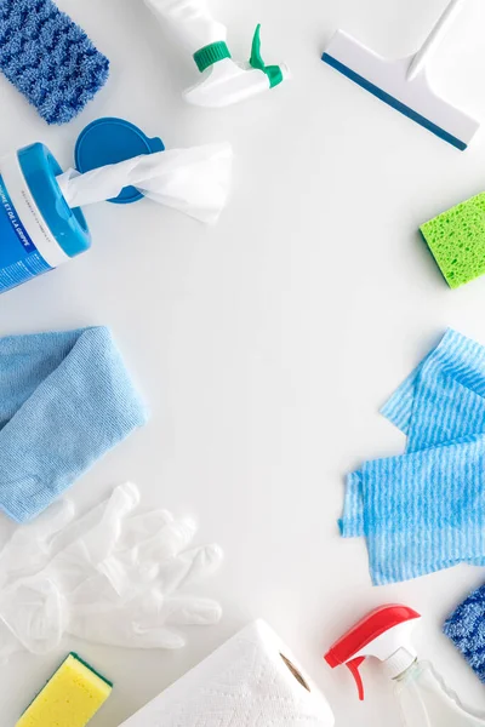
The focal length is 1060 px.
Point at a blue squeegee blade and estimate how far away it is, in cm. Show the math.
Pixel: (394, 102)
Edge pixels: (321, 56), (466, 148)
Apparent size = √((466 − 321)² + (148 − 56)²) = 172 px
Real size ≈ 16.0 cm
Distance from the camera = focal length × real size ÷ apparent size = 1060 × 16.0 ÷ 172 = 98.6 cm
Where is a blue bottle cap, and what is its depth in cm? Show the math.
Pixel: (113, 149)
Edge pixels: (80, 133), (163, 150)
Apparent size = √((163 − 80)² + (150 − 133)²) = 85 px
Real size ≈ 7.8 cm
Distance from the camera = focal length × real size ÷ apparent size = 1060 × 7.8 ÷ 85 = 97.3 cm
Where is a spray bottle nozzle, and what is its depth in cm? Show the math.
Pixel: (377, 642)
Edge pixels: (332, 668), (420, 617)
Apparent size = √((420 − 332)² + (668 − 617)²) = 102 px
Real size ≈ 9.4 cm
Distance from the camera = focal length × real size ÷ apparent size = 1060 × 9.4 ÷ 102 = 97.7 cm
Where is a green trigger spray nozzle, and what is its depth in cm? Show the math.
Pixel: (260, 62)
Edge pixels: (256, 26), (275, 85)
Apparent size = √((275 − 256)² + (85 − 26)²) = 62 px
Real size ≈ 5.7 cm
Distance from the camera = focal length × real size ÷ apparent size = 1060 × 5.7 ÷ 62 = 97.5 cm
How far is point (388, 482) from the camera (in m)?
1.018
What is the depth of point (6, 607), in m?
0.986
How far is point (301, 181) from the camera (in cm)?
100.9
